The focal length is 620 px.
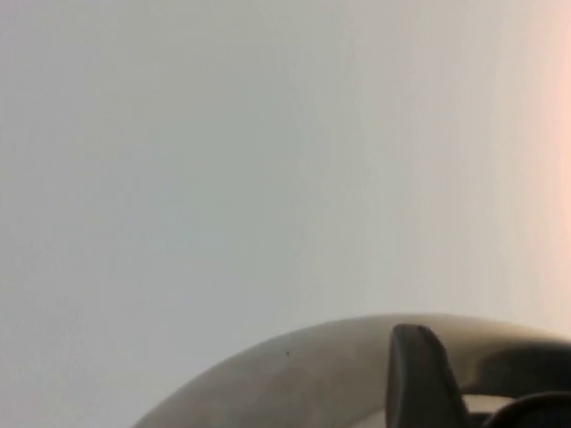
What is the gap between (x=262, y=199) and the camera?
375 mm

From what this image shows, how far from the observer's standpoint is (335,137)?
0.387 metres

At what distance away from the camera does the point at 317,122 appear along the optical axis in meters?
0.381

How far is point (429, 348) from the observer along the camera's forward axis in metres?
0.101

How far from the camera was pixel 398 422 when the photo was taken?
0.263 feet

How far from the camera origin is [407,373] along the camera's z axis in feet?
0.303

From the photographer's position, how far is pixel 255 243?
376mm

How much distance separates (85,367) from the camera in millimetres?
347
